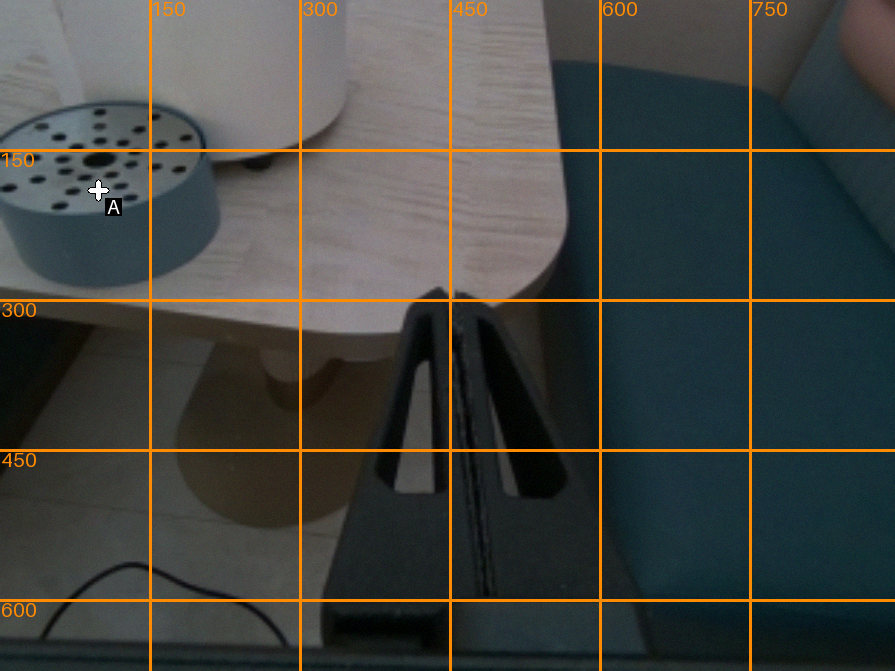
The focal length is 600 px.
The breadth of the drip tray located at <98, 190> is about 0.111 m.
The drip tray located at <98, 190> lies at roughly 0.319 m from the camera.
